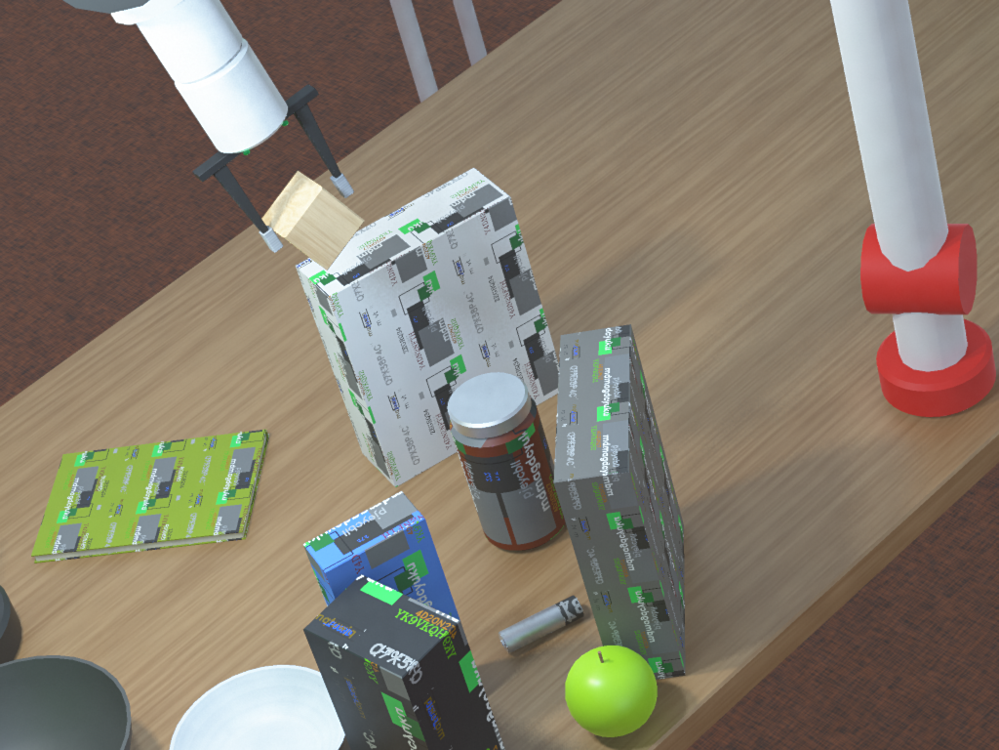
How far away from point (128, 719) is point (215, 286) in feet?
2.025

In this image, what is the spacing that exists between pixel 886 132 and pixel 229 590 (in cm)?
64.6

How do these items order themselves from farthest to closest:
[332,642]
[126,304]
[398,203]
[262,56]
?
[262,56] → [126,304] → [398,203] → [332,642]

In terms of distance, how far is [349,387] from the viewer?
216.8 cm

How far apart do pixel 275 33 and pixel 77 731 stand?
246.2 centimetres

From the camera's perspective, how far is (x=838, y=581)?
200.6cm

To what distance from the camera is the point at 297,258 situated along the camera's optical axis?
8.177 ft

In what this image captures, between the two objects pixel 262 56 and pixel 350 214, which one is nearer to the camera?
pixel 350 214

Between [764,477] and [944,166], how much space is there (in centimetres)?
41.3

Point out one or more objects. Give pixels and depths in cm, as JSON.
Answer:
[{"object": "battery", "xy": [540, 624], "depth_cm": 201.9}, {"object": "book", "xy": [152, 496], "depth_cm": 225.7}]

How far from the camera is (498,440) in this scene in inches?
80.06

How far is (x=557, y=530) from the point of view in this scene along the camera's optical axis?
2.106 m

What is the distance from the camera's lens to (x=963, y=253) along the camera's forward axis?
2.044m

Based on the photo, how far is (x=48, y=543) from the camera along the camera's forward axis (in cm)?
224.2

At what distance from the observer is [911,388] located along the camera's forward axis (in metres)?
2.100

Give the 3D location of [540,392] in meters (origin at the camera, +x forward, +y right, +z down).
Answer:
(2.238, 0.035, 0.014)

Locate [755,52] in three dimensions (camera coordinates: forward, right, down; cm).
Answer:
(257.6, 24.8, -31.2)

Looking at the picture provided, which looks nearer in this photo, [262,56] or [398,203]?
[398,203]
